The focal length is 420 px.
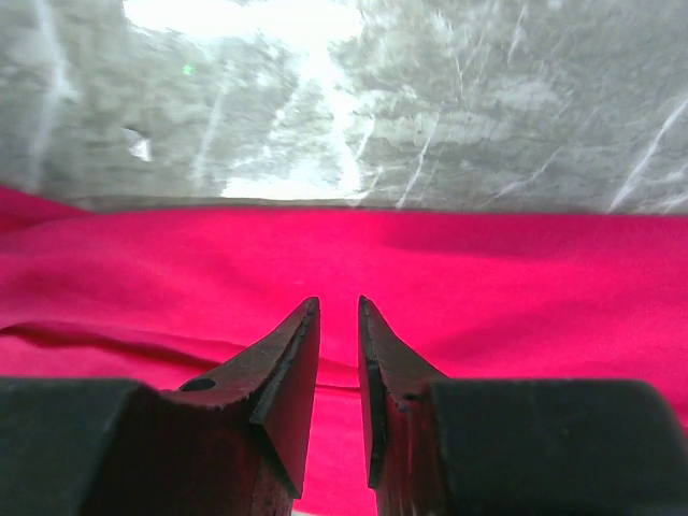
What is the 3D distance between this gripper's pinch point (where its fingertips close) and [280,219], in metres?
0.058

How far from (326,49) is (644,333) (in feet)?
0.588

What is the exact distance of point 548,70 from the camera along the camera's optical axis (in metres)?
0.149

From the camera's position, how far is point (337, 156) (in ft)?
0.571

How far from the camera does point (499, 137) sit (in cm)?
16.2

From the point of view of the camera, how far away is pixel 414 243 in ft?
0.597

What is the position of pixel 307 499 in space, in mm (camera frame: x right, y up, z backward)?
(-28, -153, -264)

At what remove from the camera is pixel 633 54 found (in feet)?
0.468

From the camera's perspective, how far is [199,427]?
46mm

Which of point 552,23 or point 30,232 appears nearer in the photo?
point 552,23

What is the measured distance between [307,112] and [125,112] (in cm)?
8.0

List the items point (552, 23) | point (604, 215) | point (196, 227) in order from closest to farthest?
1. point (552, 23)
2. point (604, 215)
3. point (196, 227)

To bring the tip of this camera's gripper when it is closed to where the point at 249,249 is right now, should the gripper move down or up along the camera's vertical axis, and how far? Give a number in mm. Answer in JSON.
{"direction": "up", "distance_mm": 21}

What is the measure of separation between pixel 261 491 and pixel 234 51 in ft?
0.497

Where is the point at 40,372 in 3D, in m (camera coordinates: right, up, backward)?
(-0.187, -0.070, -0.250)

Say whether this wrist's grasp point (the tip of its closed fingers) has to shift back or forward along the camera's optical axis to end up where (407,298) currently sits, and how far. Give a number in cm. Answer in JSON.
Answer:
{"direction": "forward", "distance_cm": 4.5}

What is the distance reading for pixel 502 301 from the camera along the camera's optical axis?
18.9 centimetres

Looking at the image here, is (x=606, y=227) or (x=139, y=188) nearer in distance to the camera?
(x=606, y=227)

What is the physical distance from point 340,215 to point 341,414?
0.112m

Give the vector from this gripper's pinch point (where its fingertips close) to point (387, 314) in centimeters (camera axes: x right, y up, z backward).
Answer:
(2.2, -0.9, -4.9)

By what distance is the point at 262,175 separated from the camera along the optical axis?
0.183m

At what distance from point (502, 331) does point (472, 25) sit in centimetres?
12.8

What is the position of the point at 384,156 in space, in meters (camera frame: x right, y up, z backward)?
(0.013, 0.040, -0.171)

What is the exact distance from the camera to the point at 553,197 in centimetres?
16.9

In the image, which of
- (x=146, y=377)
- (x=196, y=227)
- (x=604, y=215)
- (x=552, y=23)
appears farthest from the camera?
(x=146, y=377)

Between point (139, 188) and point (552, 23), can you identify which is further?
point (139, 188)

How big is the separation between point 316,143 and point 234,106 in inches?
1.42
